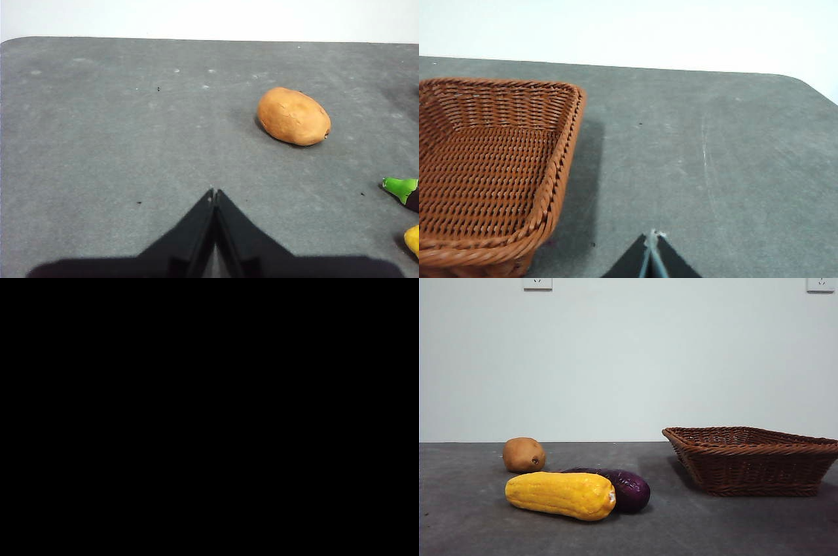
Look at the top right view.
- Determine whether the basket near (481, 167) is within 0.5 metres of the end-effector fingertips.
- yes
